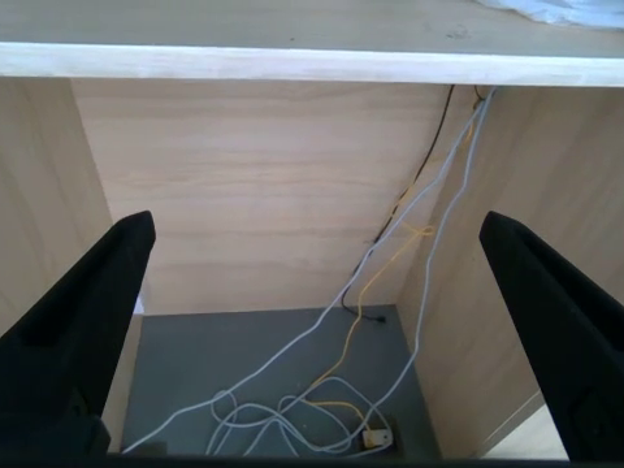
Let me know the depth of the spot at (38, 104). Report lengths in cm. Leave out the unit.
54
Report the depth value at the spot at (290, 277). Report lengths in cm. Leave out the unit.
106
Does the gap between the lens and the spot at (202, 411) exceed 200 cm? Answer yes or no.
no
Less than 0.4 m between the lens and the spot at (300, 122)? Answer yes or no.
no
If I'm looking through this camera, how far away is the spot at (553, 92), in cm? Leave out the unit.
63
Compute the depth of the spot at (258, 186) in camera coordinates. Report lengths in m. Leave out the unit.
0.85
